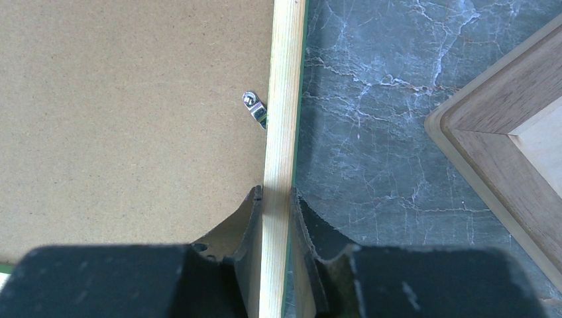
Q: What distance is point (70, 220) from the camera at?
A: ~177mm
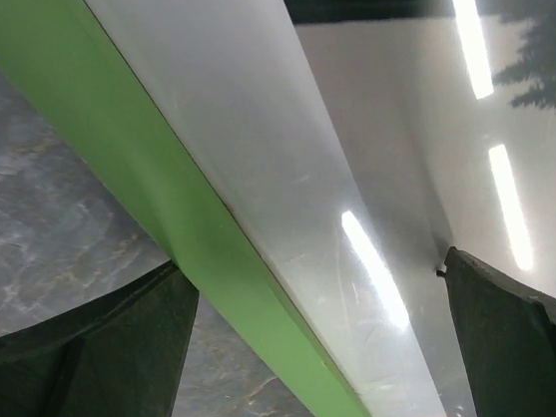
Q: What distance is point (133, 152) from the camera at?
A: ~120mm
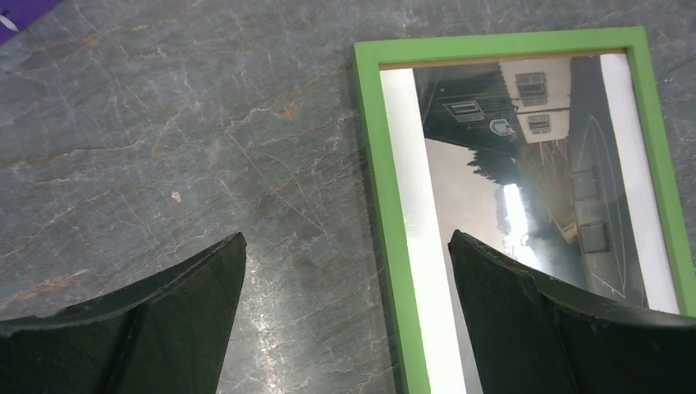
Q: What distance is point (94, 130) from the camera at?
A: ~305mm
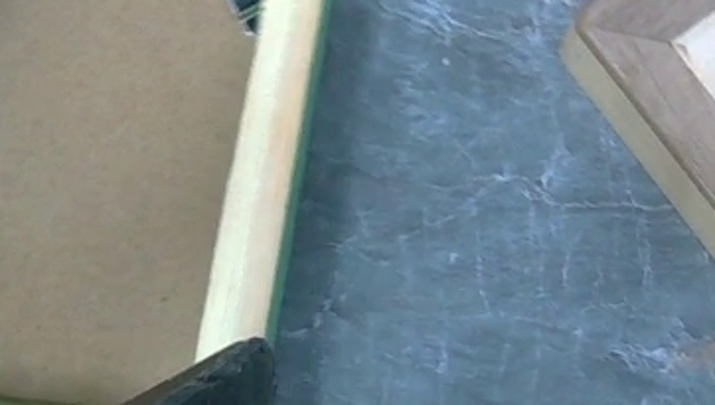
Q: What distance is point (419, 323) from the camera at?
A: ~239mm
